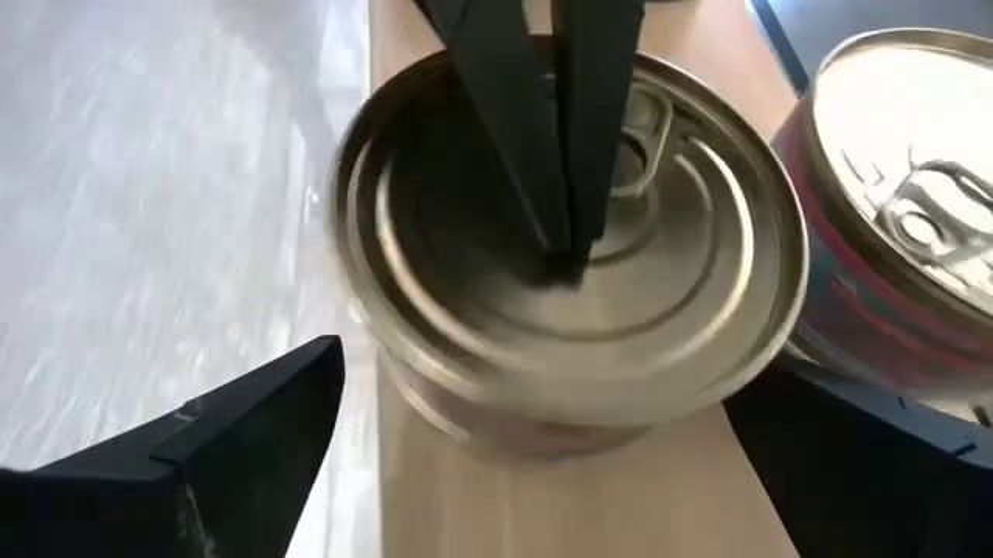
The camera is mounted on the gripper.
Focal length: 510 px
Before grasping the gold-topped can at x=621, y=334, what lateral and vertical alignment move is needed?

right by 1.0 cm, then up by 1.8 cm

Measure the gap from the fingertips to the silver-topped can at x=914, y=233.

8.0 cm

